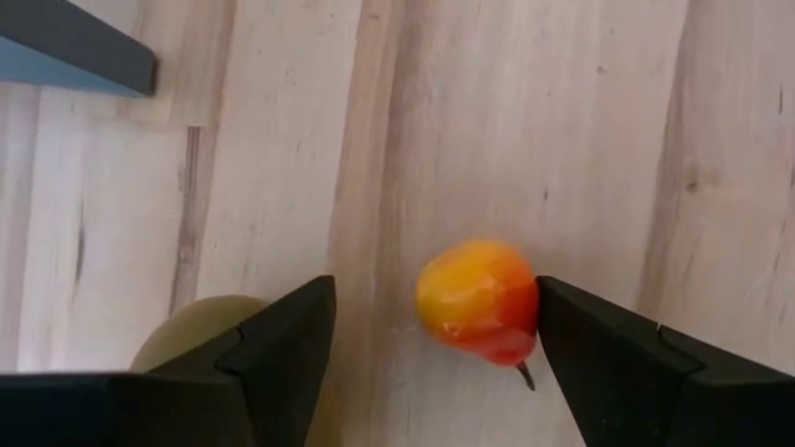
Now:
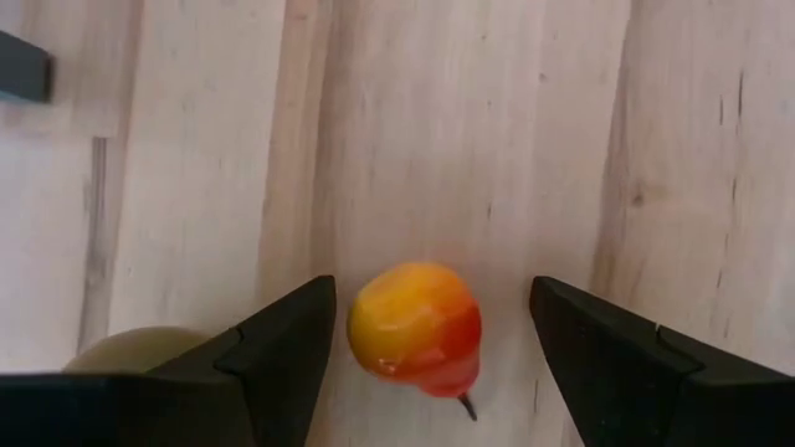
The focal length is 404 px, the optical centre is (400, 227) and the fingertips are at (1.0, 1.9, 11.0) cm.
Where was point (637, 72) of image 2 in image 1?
[695, 63]
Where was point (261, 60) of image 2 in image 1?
[338, 56]
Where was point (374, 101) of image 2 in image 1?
[440, 92]
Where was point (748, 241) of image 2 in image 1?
out of view
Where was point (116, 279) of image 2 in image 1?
[203, 254]
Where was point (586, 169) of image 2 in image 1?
[642, 157]
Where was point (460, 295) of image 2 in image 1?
[520, 267]
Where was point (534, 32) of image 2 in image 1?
[593, 28]
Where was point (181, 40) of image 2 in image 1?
[268, 39]
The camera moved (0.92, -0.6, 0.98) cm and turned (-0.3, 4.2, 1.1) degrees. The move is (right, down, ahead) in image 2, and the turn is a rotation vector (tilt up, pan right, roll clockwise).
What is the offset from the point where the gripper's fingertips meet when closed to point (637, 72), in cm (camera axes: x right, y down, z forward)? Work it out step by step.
In image 1: (695, 63)
Lens distortion: small, but the point shifts too little to triangulate reliably
Depth ≈ 10.4 cm
Right of the camera = (x - centre x) × depth / focal length = (637 - 400) × 10.4 / 404 = 6.1 cm
Down from the camera = (y - centre y) × depth / focal length = (72 - 227) × 10.4 / 404 = -4.0 cm
From the fingertips = (right, down, depth) - fingertips = (6.1, -4.0, 10.4) - (1.0, 1.9, 11.0) = (5.1, -5.9, -0.6) cm
Between the fingers? no
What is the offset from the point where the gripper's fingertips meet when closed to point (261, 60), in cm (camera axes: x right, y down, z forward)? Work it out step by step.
In image 1: (338, 56)
Lens distortion: small
Corrected for the turn = (338, 56) rotated by (0.3, -4.2, -1.1) degrees = (304, 53)
Shift in x = 304 - 261 = 43 px
Pixels from centre = 304 - 400 = -96 px
Depth = (focal length × move right - pixels from centre × move ahead) / shift = (404 × 0.92 - (-96) × 0.98) / 43 = (371.68 - (-94.08)) / 43 = 465.76 / 43 = 10.8 cm
Right of the camera = (x - centre x) × depth / focal length = (261 - 400) × 10.8 / 404 = -3.7 cm
Down from the camera = (y - centre y) × depth / focal length = (60 - 227) × 10.8 / 404 = -4.5 cm
From the fingertips = (right, down, depth) - fingertips = (-3.7, -4.5, 10.8) - (1.0, 1.9, 11.0) = (-4.7, -6.4, -0.2) cm
Between the fingers? no
